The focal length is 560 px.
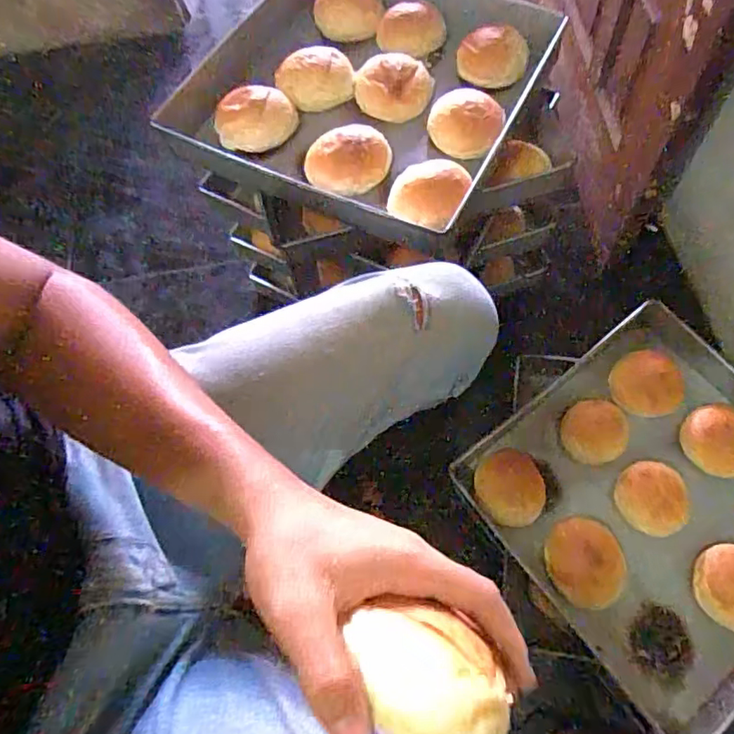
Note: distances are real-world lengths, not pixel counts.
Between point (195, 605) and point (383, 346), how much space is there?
9.98 inches

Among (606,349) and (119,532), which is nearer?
(119,532)

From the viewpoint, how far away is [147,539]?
0.438m

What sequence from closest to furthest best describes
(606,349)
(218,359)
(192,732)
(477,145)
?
(192,732) < (218,359) < (477,145) < (606,349)

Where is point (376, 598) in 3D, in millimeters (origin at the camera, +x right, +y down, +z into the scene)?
(7, 114, 288)

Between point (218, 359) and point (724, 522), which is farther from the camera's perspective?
point (724, 522)

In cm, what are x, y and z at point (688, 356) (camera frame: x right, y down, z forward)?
(52.0, -1.9, 84.1)

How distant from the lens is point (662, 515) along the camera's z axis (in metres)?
0.701

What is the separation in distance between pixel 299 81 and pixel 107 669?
0.677 meters

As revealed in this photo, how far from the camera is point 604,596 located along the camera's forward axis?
0.690 m

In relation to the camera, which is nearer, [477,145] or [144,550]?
[144,550]

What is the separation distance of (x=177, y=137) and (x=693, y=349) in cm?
81.2

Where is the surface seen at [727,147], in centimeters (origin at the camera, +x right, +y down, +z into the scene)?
(56.3, -34.4, 78.3)

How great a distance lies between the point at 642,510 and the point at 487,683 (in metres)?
0.546

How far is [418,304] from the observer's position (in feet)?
1.701

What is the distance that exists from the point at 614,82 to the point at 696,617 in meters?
0.821

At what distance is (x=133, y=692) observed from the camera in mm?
412

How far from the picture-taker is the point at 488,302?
0.547 m

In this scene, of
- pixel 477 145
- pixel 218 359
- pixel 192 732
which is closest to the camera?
pixel 192 732

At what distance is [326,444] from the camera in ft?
1.730

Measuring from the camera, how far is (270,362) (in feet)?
1.631

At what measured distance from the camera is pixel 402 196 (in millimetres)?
628

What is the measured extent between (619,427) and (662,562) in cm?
19.2
